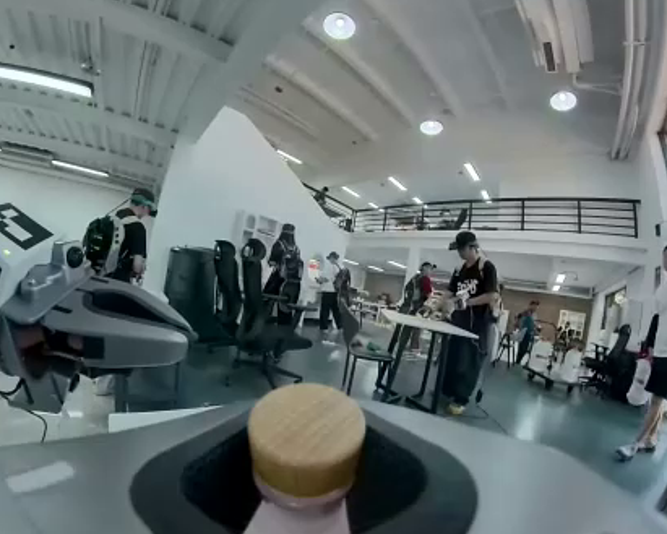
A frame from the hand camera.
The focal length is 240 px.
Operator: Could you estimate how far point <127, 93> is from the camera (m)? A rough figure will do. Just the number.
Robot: 1.77
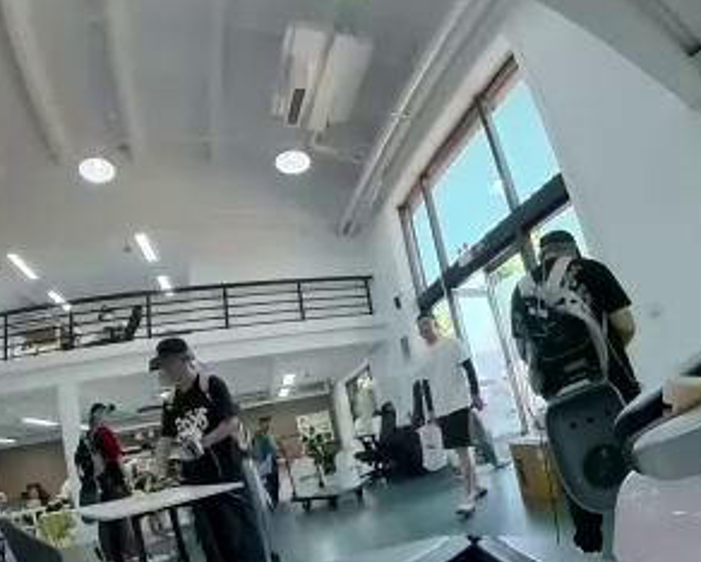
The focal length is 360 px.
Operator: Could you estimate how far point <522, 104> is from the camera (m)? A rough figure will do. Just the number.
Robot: 3.55
